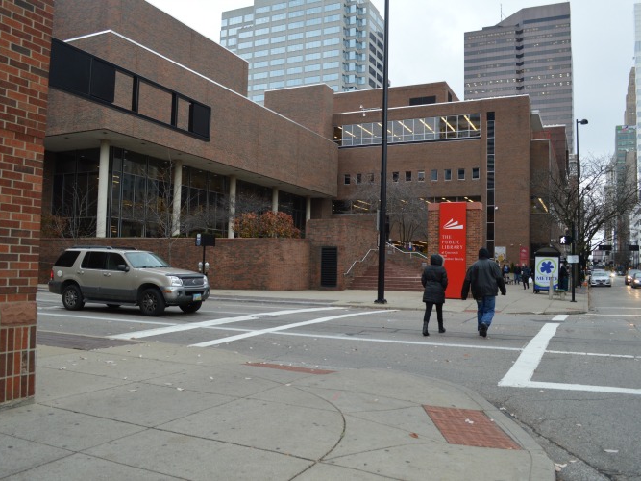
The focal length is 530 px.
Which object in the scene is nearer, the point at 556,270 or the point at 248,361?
the point at 248,361

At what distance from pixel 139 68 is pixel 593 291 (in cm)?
3531

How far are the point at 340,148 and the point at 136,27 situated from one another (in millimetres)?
30106

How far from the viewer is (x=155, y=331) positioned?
1145 centimetres

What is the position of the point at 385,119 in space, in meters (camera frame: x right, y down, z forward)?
(2.51, -4.63, 20.33)

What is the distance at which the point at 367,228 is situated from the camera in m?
31.8

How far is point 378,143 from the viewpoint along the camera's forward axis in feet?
203

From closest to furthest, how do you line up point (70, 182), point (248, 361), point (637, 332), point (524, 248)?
point (248, 361) → point (637, 332) → point (70, 182) → point (524, 248)

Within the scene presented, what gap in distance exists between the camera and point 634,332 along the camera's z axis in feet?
41.0

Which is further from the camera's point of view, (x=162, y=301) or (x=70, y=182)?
(x=70, y=182)

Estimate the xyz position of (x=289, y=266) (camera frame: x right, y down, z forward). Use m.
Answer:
(-1.55, 1.33, 26.69)

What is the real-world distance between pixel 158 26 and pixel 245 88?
44.6 ft

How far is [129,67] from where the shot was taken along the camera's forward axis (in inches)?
1279

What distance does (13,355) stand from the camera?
16.3 feet

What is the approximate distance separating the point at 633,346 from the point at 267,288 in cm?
1788

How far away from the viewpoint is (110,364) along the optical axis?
24.1 ft

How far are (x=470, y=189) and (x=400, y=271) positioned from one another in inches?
1259

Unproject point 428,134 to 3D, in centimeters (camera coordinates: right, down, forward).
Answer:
(1235, -1219, 6086)

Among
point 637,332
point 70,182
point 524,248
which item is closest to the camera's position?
point 637,332

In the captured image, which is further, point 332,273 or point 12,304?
point 332,273

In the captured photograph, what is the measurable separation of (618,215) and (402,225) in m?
18.6

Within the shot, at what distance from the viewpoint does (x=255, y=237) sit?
2849 centimetres

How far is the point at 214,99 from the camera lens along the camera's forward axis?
39294 mm
